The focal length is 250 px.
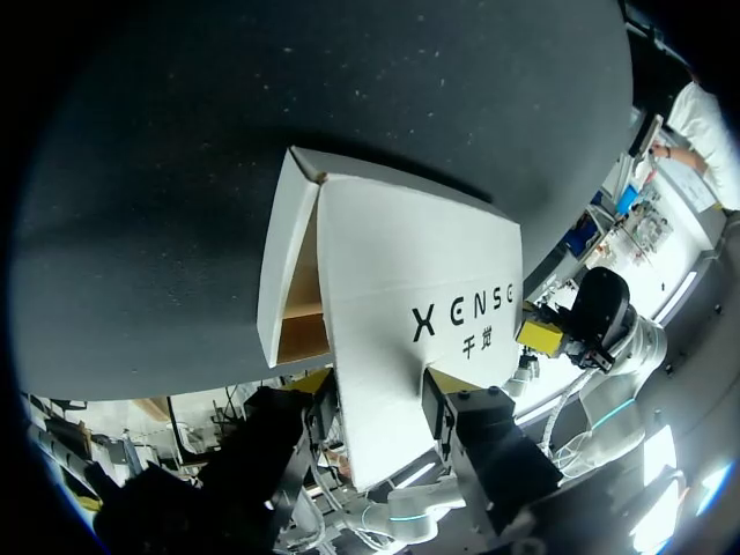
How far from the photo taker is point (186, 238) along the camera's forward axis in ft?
0.309

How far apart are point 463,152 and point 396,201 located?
91 millimetres

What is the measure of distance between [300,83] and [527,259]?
0.524m

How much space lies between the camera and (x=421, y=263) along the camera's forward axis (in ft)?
0.365

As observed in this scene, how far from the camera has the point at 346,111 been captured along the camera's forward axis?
0.091 metres

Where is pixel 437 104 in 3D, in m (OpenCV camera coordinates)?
(0.032, -0.102, 0.107)

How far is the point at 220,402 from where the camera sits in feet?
6.105

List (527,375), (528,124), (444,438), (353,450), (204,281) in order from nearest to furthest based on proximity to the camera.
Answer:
(444,438) → (353,450) → (204,281) → (528,124) → (527,375)

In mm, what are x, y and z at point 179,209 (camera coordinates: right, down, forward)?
(-95, -36, 81)

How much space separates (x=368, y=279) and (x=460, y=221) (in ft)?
0.229

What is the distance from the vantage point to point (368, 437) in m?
0.103

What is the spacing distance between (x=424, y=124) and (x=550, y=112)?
15.2 cm

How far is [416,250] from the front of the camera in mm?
109

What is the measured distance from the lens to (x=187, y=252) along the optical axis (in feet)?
0.329

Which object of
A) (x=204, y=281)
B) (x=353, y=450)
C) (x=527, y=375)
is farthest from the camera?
(x=527, y=375)

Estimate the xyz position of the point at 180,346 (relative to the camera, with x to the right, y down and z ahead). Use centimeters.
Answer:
(-16.3, 4.9, 14.5)

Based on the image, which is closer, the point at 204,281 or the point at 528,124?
the point at 204,281

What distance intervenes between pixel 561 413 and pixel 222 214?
5.041m

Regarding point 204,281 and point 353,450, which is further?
point 204,281

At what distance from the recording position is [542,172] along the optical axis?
0.216 metres

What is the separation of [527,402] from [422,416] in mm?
5259

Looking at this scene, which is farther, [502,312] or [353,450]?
[502,312]

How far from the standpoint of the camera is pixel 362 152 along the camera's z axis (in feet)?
0.374
